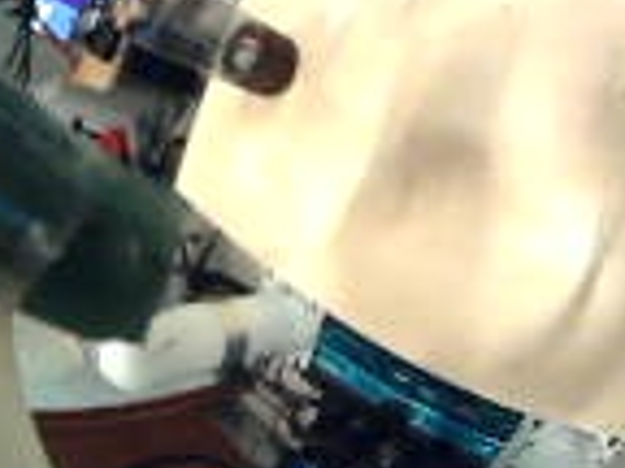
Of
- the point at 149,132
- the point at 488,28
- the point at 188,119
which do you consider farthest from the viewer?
the point at 149,132

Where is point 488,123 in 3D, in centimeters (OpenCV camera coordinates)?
(20.2, -11.3, 32.7)

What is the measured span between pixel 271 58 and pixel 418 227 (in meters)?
0.338

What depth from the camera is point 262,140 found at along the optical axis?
22.43 inches

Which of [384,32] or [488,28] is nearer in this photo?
[488,28]

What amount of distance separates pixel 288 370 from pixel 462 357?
330 mm

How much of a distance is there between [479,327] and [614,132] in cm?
25.8

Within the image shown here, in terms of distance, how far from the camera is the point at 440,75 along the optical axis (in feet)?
1.165

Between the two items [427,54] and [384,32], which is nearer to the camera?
[427,54]

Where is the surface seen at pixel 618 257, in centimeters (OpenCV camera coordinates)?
(29.7, 5.9, 26.0)

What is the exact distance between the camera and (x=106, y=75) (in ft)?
3.753

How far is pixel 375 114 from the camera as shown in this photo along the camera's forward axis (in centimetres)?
42.2

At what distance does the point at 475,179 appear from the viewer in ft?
1.139

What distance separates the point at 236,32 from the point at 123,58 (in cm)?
97.9

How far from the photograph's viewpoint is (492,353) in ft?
1.165

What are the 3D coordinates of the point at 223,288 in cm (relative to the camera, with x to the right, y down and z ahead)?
(-24.4, 15.9, 96.1)

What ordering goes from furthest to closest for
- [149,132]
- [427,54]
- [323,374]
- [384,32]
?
[149,132]
[323,374]
[384,32]
[427,54]

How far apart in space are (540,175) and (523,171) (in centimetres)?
2.0

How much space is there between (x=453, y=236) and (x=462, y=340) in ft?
0.408

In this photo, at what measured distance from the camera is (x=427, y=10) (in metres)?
0.351

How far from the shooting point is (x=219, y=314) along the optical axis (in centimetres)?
48.7

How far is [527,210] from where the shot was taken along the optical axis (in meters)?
0.315

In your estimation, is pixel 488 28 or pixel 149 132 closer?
pixel 488 28
